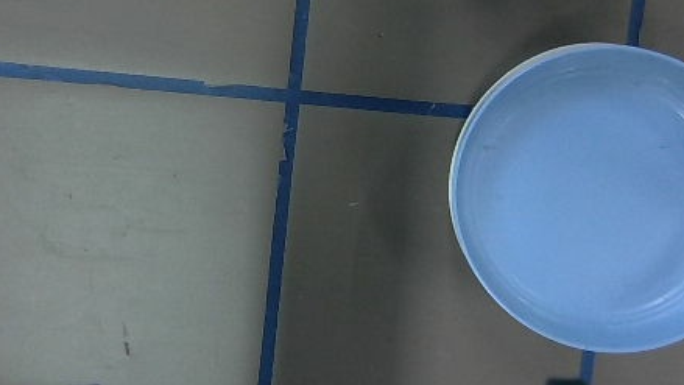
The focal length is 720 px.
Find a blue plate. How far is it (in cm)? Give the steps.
Location: (609, 192)
Opposite edges: (602, 44), (602, 353)
Apparent span = 353 - 44 = 309 px
True span: about 21.2 cm
Distance from the camera = focal length * true span / apparent span = 720 * 21.2 / 309 = 49.4 cm
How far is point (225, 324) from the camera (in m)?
0.528
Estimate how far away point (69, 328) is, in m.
0.524
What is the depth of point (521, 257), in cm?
52.1
